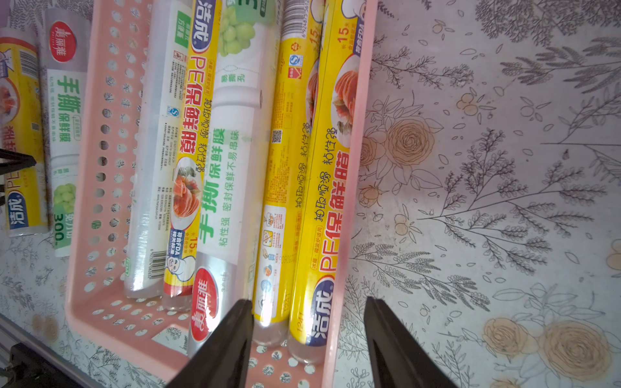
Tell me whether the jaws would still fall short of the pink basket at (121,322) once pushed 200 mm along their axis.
No.

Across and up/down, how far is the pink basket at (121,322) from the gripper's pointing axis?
It's 0.171 m left and 0.103 m down in the gripper's frame.

